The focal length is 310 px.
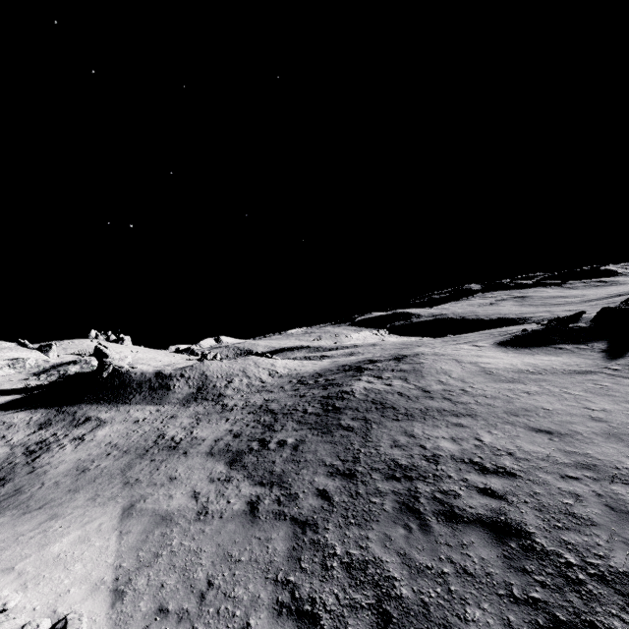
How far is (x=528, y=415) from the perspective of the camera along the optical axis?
11281 mm

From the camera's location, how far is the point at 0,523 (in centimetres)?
994

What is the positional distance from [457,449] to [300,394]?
476 inches

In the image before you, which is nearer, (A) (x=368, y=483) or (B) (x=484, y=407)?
(A) (x=368, y=483)

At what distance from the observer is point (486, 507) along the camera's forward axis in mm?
6926

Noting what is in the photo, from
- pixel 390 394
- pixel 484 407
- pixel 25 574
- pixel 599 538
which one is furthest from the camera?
pixel 390 394

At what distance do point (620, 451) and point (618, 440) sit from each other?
2.32 ft

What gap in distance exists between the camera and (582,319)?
96.4 ft

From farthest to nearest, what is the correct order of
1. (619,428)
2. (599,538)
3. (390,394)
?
(390,394)
(619,428)
(599,538)

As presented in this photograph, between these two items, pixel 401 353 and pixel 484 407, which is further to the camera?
pixel 401 353

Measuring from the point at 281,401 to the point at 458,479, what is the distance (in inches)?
520

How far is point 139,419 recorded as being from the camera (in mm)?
22875

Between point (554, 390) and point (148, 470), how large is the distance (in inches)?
681

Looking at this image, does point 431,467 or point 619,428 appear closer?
point 431,467

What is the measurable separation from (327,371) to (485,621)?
2268cm

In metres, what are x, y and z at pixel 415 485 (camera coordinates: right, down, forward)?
(2.62, 4.43, 8.17)

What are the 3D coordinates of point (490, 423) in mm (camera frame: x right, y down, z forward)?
(6245, 3844, 11133)

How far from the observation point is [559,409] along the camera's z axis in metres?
11.4

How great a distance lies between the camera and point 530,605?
4785mm

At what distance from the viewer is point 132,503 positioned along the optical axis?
32.0 ft

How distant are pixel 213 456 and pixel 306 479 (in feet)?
17.0

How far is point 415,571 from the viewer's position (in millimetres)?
5723

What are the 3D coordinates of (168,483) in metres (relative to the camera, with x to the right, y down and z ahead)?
(-5.06, 5.84, 10.90)
